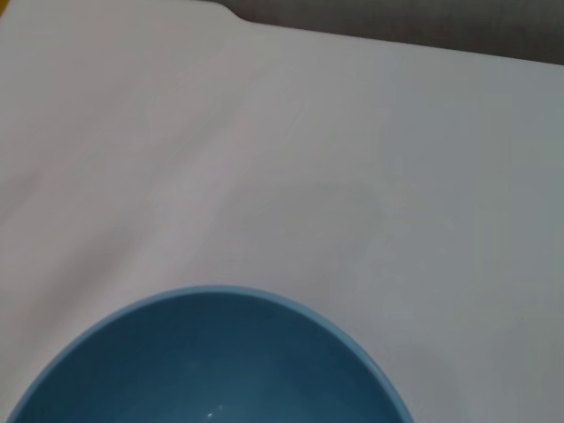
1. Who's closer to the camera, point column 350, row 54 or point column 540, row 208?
point column 540, row 208
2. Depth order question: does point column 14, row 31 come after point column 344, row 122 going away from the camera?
yep
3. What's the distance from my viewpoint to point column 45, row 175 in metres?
approx. 0.434 metres
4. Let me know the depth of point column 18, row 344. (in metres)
approx. 0.330 metres
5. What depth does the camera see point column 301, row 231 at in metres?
approx. 0.356 metres
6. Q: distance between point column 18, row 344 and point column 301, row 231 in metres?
approx. 0.183 metres
